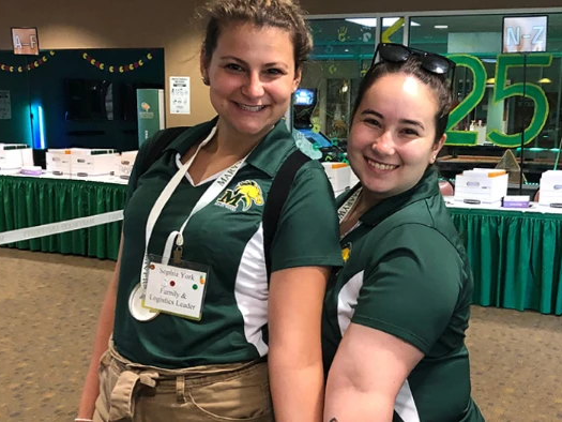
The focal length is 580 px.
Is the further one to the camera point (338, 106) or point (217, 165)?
point (338, 106)

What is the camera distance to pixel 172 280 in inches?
37.2

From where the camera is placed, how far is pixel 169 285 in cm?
96

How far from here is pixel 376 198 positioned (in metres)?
1.07

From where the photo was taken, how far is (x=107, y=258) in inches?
194

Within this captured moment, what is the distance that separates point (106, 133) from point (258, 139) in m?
8.10

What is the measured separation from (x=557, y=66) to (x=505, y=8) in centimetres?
78

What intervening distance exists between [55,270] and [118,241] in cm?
54

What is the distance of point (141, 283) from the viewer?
3.36ft

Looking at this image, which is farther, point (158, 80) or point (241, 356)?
point (158, 80)

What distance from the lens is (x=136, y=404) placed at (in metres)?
0.98

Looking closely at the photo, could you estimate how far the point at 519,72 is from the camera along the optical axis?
5.46m

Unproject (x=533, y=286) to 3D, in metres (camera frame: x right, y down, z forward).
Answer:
(1.66, 0.50, 3.80)

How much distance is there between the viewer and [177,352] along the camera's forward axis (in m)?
0.96

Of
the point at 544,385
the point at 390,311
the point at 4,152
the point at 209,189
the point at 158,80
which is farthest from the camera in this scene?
the point at 158,80

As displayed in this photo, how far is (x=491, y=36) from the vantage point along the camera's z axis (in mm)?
5663

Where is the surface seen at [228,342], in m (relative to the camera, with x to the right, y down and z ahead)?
(-0.08, 0.21, 0.94)

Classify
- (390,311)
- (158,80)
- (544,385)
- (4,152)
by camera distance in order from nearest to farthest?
(390,311) → (544,385) → (4,152) → (158,80)

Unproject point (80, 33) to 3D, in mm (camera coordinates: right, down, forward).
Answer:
(-2318, -2052, 6767)

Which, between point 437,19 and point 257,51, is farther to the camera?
point 437,19

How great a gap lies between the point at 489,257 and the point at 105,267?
116 inches

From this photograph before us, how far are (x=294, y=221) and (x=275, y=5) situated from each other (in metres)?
0.37

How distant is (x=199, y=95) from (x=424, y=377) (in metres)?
5.75
